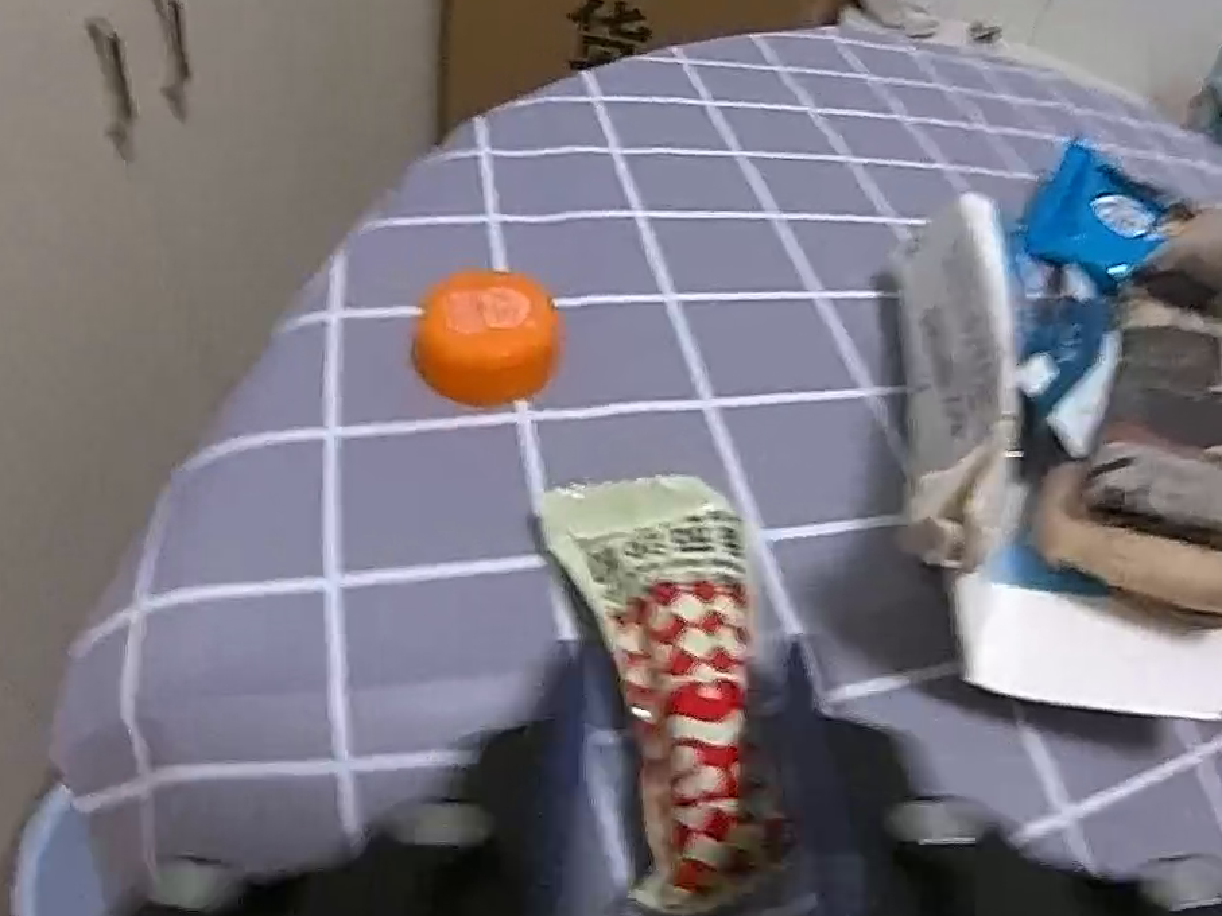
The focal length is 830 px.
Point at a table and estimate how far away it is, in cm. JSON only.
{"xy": [783, 151], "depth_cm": 24.9}
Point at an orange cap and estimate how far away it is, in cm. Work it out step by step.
Location: (487, 336)
Endpoints: (412, 334), (562, 345)
Apparent size = √((562 - 412)² + (345 - 334)²) = 150 px
Actual size ≈ 3.1 cm
Distance = focal length × actual size / apparent size = 830 × 3.1 / 150 = 17.2 cm
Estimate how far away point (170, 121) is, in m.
0.566
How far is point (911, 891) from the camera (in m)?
0.072
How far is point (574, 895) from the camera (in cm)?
10.8
